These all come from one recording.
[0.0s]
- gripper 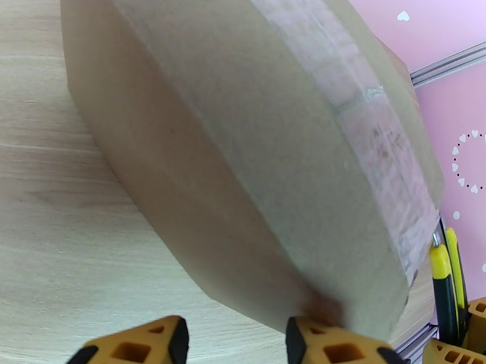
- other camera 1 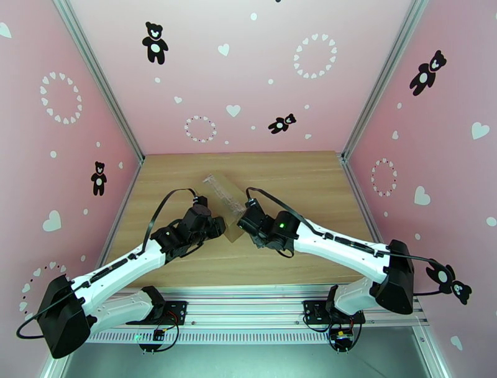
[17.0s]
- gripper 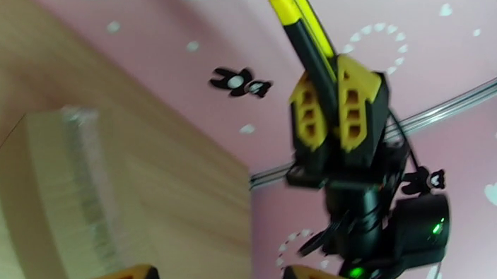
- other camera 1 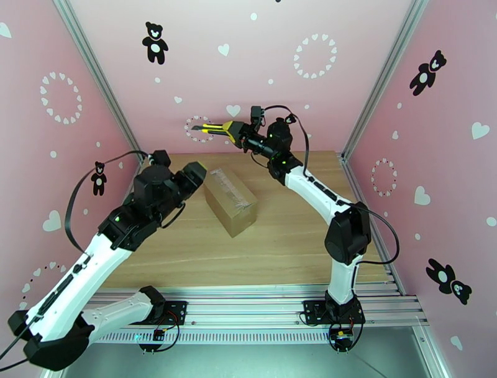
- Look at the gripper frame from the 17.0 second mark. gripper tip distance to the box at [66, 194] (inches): 9.4
